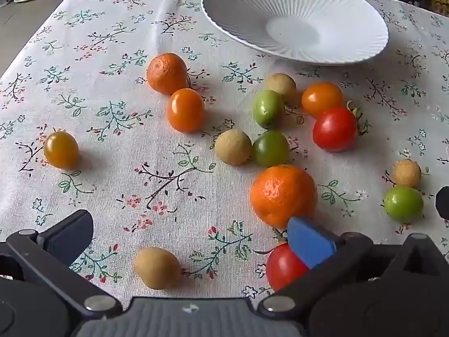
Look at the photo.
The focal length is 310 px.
The width across the small tan oval fruit works out to 1.1 inches.
Measured from the camera, the closer of the white ribbed plate and the large orange mandarin is the large orange mandarin.
Between the floral tablecloth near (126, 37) and the red tomato, the more distant from the lens is the floral tablecloth.
